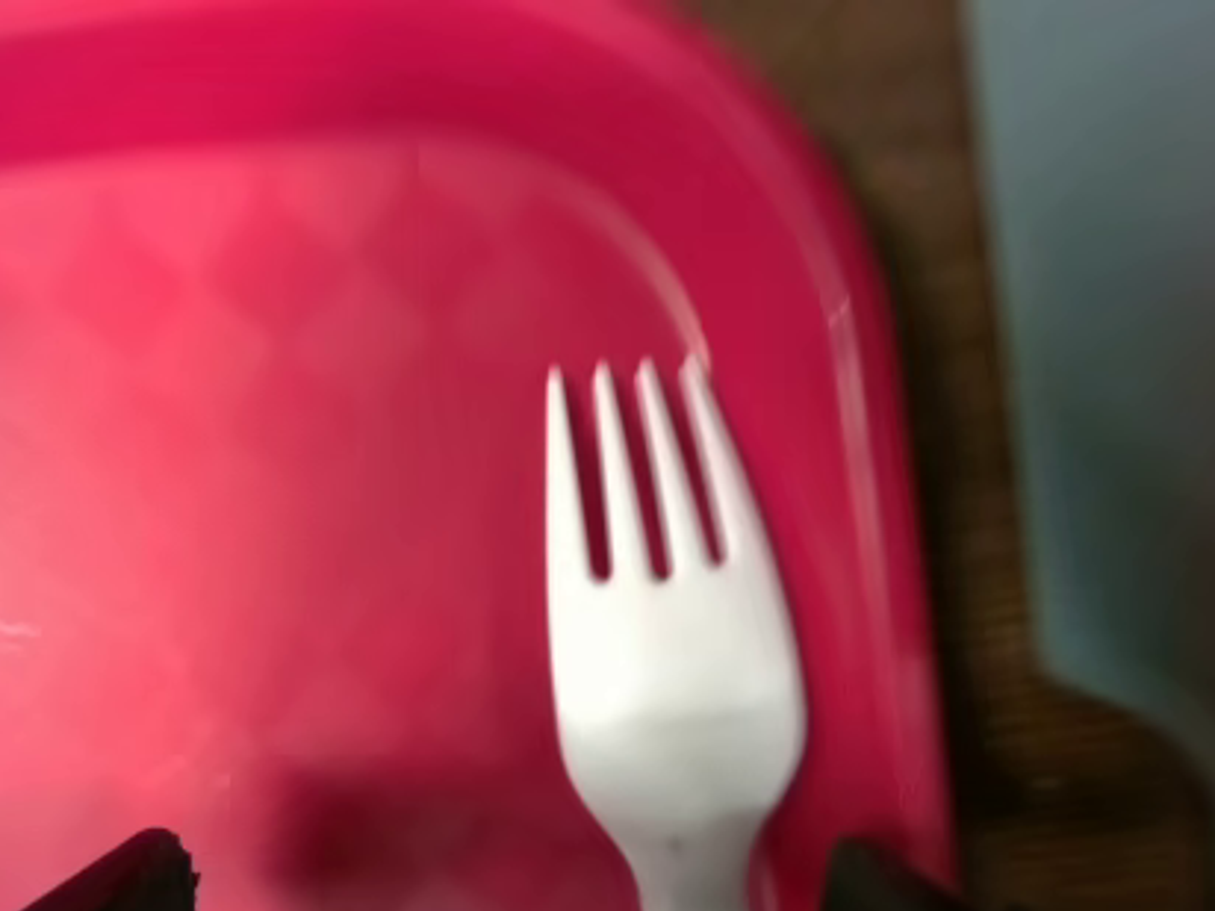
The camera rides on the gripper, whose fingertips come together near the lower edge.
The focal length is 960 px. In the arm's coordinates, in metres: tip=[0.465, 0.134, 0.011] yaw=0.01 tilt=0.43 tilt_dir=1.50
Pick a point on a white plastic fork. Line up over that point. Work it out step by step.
White plastic fork: pixel (667, 709)
Going straight down, the gripper lands at: (498, 832)
Error right in the picture ≈ 0.017 m
Error up in the picture ≈ 0.016 m
Picture right, in the arm's axes = (cos(yaw), sin(yaw)) = (cos(0.01), sin(0.01)) = (1.000, 0.010)
Picture up, in the arm's axes = (-sin(yaw), cos(yaw)) = (-0.010, 1.000)
Move = error right × picture right + error up × picture up = 0.017 × (1.000, 0.010) + 0.016 × (-0.010, 1.000) = (0.017, 0.016) m
Target = tip + move = (0.465, 0.134) + (0.017, 0.016) = (0.482, 0.150) m
Length of the move = √(0.017² + 0.016²) = 0.023 m
Lined up before the move (within 0.02 m)? 0.023 ≥ 0.02, so no
